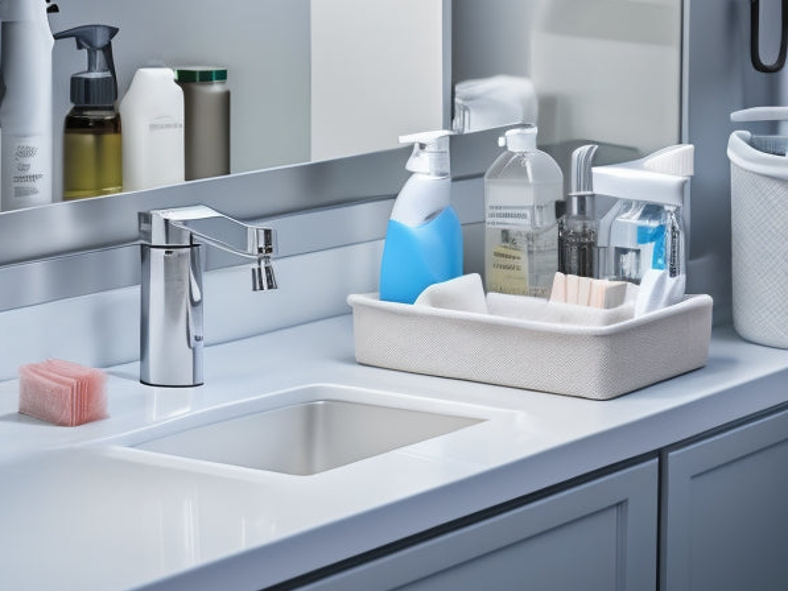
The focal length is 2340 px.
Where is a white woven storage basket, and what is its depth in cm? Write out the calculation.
Pixel: (533, 344)
Endpoints: (357, 337), (708, 350)
Size in pixels = √((708 − 357)² + (350 − 337)²) = 351 px
Real size ≈ 35.0 cm
Distance = focal length × real size / size in pixels = 2340 × 35.0 / 351 = 233.3 cm
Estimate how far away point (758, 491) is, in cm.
236.6
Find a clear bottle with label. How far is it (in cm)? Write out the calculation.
Pixel: (522, 217)
Endpoints: (520, 293), (524, 125)
Size in pixels = √((524 − 520)² + (293 − 125)²) = 168 px
Real size ≈ 18.0 cm
Distance = focal length × real size / size in pixels = 2340 × 18.0 / 168 = 250.7 cm
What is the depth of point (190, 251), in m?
2.282
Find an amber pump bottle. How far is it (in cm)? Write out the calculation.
Pixel: (93, 119)
Endpoints: (90, 195), (94, 24)
Size in pixels = √((94 − 90)² + (195 − 24)²) = 171 px
Real size ≈ 17.7 cm
Distance = focal length × real size / size in pixels = 2340 × 17.7 / 171 = 242.2 cm
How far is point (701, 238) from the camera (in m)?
2.740
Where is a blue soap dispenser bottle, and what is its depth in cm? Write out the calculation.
Pixel: (423, 224)
Endpoints: (411, 304), (436, 131)
Size in pixels = √((436 − 411)² + (304 − 131)²) = 175 px
Real size ≈ 18.3 cm
Distance = focal length × real size / size in pixels = 2340 × 18.3 / 175 = 244.7 cm
